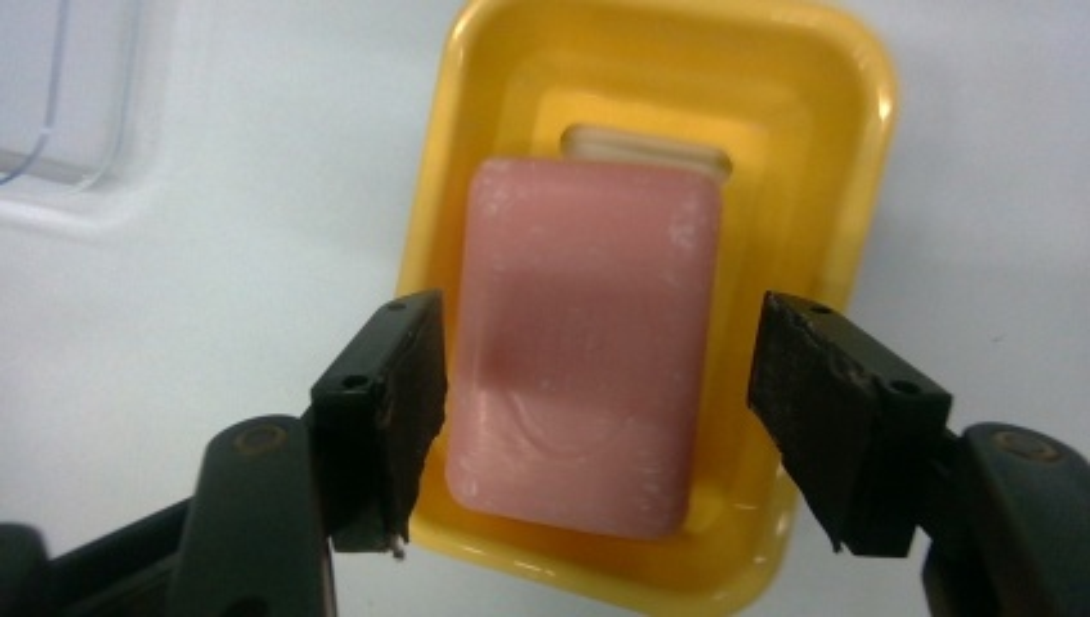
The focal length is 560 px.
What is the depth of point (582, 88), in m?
0.134
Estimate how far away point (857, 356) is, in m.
0.072
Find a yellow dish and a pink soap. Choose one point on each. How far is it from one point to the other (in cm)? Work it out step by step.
Yellow dish: pixel (849, 116), depth ≈ 10.9 cm
Pink soap: pixel (584, 340), depth ≈ 9.4 cm
Offset in the image plane ≈ 6.8 cm
Depth offset = 10.9 - 9.4 = 1.5 cm
Straight-line distance = sqrt(offset in the image plane^2 + depth offset^2) = sqrt(6.8^2 + 1.5^2) = 7.0 cm
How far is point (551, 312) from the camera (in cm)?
9.5
